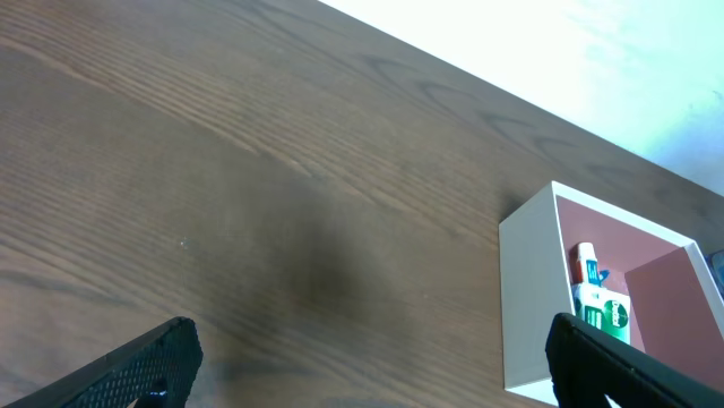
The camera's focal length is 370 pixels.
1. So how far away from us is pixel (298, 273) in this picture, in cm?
33
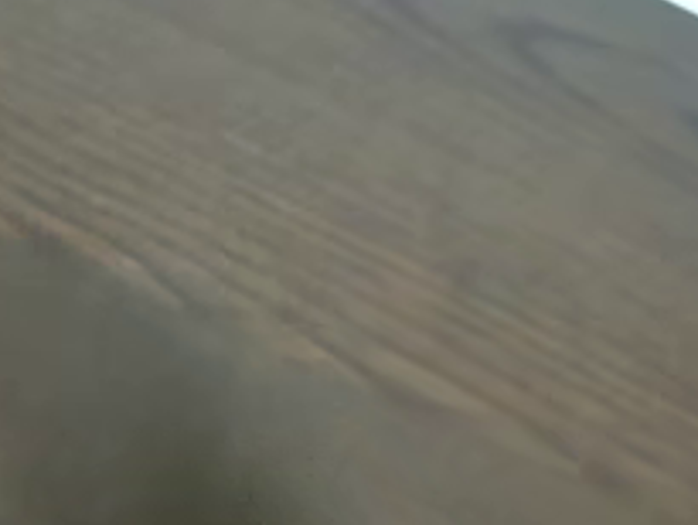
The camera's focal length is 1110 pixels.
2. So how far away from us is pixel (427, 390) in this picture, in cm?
41
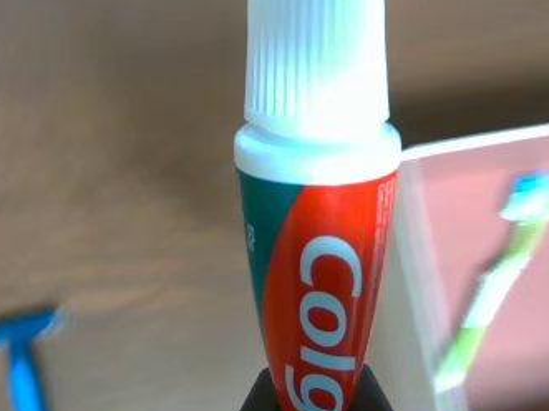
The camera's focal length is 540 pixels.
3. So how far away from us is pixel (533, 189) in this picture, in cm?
35
